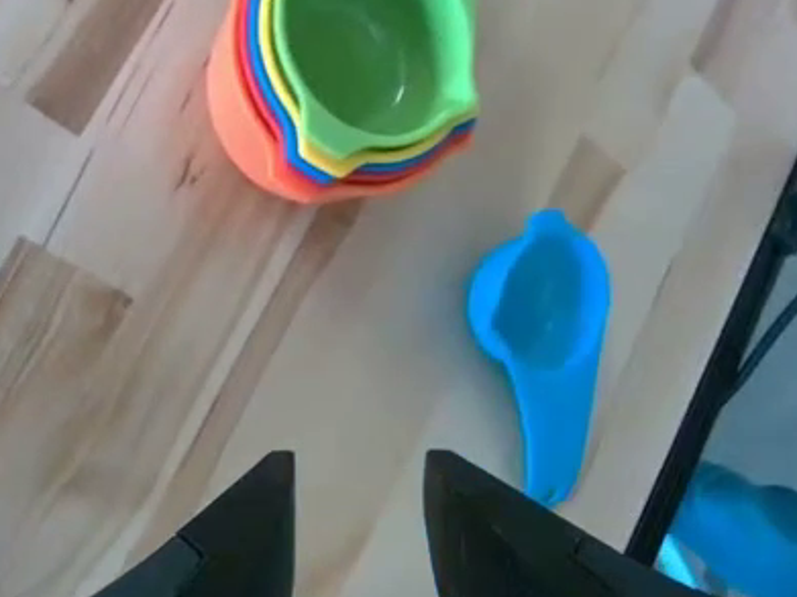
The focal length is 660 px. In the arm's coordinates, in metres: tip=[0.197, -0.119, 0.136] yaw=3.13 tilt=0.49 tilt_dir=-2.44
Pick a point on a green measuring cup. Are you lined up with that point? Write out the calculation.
Green measuring cup: pixel (374, 49)
Going straight down, the gripper lands at: (185, 407)
Error right in the picture ≈ 0.056 m
Error up in the picture ≈ 0.123 m
Picture right, in the arm's axes = (cos(yaw), sin(yaw)) = (cos(3.13), sin(3.13)) = (-1.000, 0.012)
Picture up, in the arm's axes = (-sin(yaw), cos(yaw)) = (-0.012, -1.000)
Move = error right × picture right + error up × picture up = 0.056 × (-1.000, 0.012) + 0.123 × (-0.012, -1.000) = (-0.057, -0.122) m
Target = tip + move = (0.197, -0.119) + (-0.057, -0.122) = (0.140, -0.241) m
Length of the move = √((-0.057)² + (-0.122)²) = 0.135 m
Lined up (within 0.02 m)? 0.135 ≥ 0.02, so no
